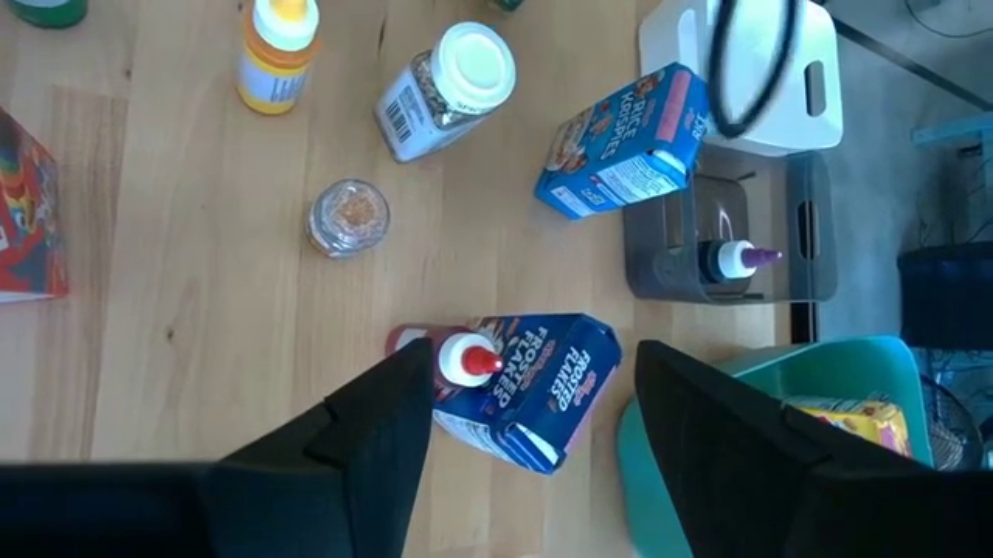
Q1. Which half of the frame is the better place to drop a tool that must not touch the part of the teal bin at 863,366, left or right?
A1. left

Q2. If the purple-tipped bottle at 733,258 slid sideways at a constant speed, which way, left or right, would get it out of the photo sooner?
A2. right

